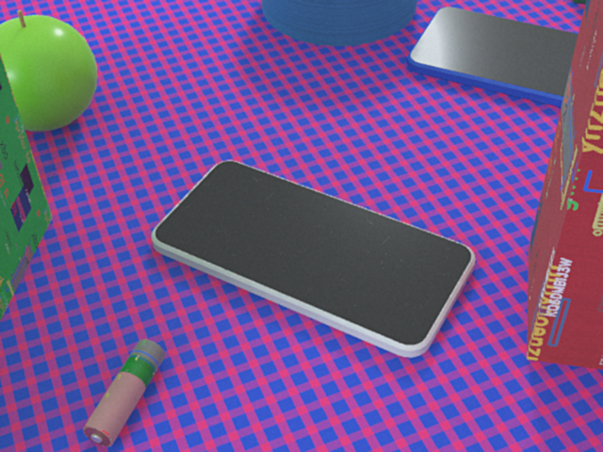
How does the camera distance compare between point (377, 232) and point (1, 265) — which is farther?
point (377, 232)

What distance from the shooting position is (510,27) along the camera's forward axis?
58.9 centimetres

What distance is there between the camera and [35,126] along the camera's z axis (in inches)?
20.12

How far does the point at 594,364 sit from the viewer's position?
1.305 ft

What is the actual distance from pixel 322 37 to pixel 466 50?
9.7 centimetres

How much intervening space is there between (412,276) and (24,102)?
9.49 inches

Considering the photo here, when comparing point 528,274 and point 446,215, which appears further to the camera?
point 446,215

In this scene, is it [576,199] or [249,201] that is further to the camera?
[249,201]

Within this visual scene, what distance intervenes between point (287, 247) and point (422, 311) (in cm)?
7.8

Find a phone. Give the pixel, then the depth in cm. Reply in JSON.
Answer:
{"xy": [318, 255], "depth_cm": 44.4}

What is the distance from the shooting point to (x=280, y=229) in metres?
0.46

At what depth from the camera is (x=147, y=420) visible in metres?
0.39

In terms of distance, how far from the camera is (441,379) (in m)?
0.40

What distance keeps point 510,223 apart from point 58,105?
26.4 centimetres

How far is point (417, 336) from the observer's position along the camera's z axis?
0.41 m

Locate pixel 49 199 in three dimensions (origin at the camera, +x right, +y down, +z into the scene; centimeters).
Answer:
(-14.2, -1.5, 49.1)

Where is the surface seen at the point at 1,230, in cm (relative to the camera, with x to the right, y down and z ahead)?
(-14.5, 0.2, 42.1)

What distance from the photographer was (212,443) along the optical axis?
378 mm
